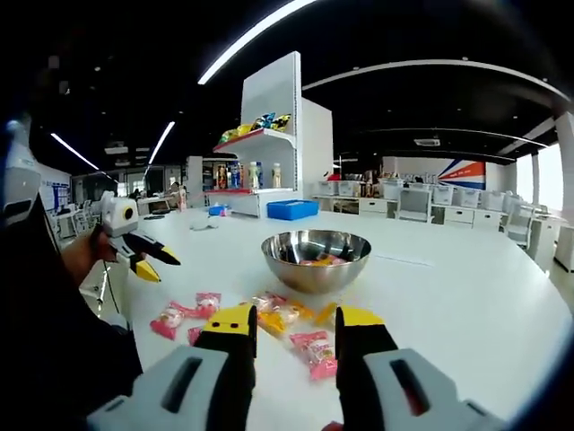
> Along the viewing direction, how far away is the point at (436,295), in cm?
26.5 cm
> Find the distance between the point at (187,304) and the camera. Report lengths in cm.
27.3 cm
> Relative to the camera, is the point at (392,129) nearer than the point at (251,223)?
no
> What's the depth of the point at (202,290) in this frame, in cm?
32.7 cm
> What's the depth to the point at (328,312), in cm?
25.1 cm
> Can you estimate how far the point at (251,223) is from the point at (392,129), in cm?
490.1 cm
